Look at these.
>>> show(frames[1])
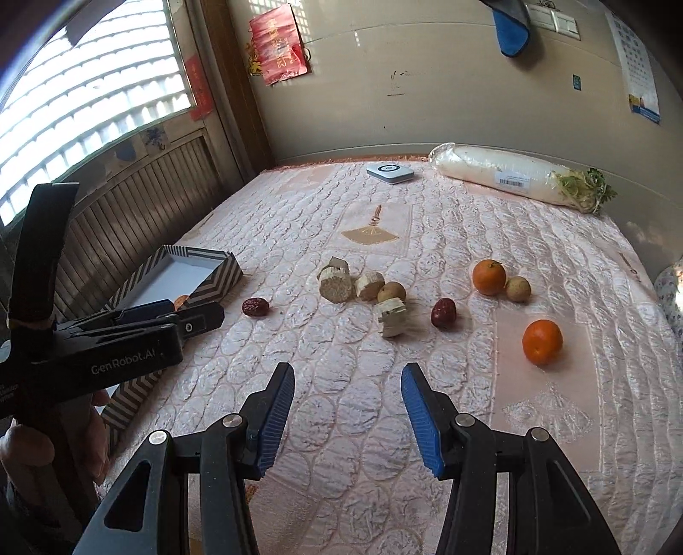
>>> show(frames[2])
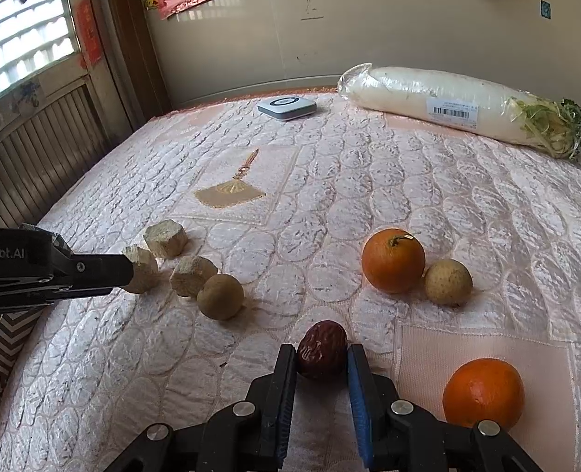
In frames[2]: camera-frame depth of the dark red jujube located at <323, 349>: 10.9 cm.
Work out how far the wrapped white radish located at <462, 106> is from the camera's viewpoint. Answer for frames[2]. 25.1 cm.
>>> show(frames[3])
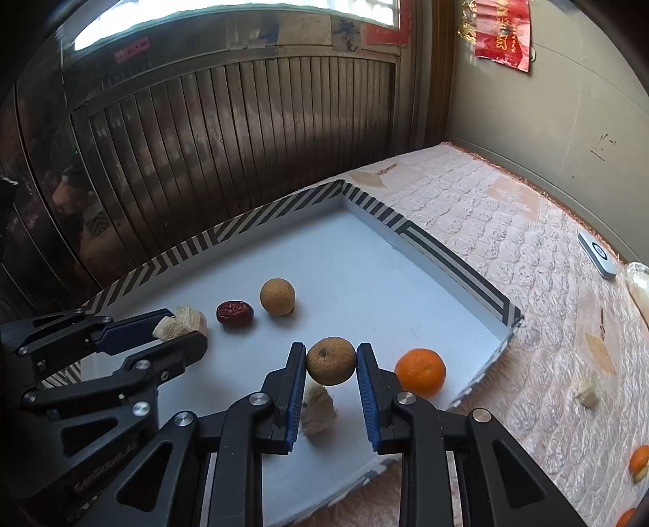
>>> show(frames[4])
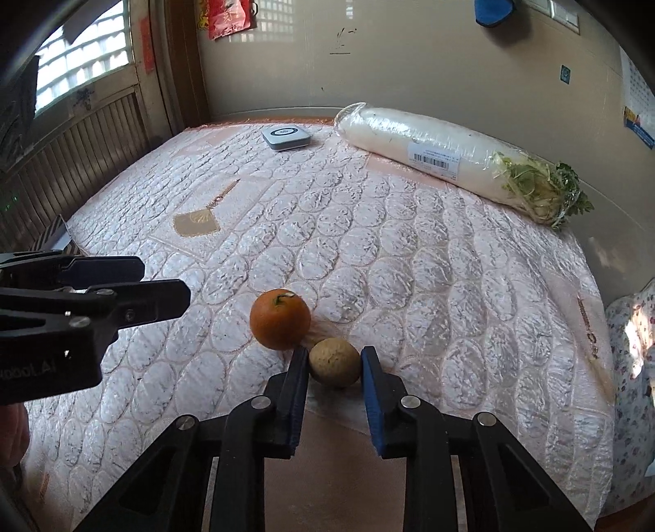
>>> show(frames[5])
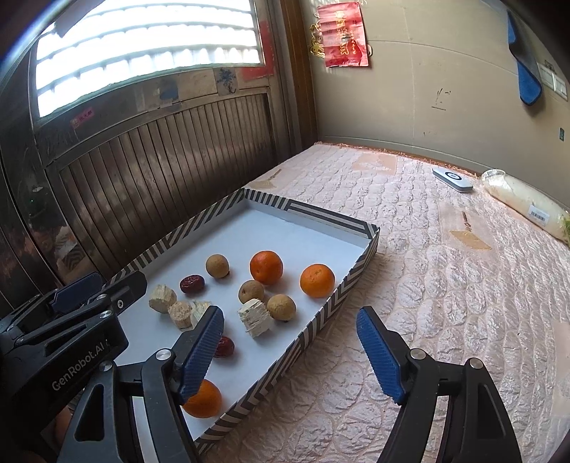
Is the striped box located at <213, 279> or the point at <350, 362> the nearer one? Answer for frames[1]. The point at <350, 362>.
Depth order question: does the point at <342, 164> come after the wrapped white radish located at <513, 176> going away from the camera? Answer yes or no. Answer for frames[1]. Yes.
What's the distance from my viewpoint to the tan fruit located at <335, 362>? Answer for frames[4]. 10.7 cm.
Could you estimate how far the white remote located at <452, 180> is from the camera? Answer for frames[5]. 34.6 cm.
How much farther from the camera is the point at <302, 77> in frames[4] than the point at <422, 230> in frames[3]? 29.5 cm.
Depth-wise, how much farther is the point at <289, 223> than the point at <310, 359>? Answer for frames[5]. 14.2 cm.
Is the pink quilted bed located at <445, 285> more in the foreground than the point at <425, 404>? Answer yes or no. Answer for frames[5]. No.
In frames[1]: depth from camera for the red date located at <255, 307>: 25.4 cm.
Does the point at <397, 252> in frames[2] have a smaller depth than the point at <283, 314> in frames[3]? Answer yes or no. Yes.
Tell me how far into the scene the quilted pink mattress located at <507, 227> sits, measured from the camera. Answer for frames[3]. 26.3 cm.
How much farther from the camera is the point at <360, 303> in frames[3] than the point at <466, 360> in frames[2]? 9.0 cm.
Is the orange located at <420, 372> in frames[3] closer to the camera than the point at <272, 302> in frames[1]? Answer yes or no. Yes.
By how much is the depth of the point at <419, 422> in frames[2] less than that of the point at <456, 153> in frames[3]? 37.7 cm.
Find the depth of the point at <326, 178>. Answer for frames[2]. 23.8 cm.
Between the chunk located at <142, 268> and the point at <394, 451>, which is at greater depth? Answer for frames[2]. The chunk located at <142, 268>.
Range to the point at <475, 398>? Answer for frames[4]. 11.2 cm.
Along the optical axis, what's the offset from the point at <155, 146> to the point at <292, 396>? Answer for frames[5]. -20.3 cm.
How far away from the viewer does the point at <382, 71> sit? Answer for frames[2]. 30.1 cm.
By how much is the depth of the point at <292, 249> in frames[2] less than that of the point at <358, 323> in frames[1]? 5.0 cm.
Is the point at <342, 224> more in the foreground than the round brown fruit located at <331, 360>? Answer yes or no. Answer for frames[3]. No.
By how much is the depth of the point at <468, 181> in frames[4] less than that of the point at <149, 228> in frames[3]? 7.4 cm.
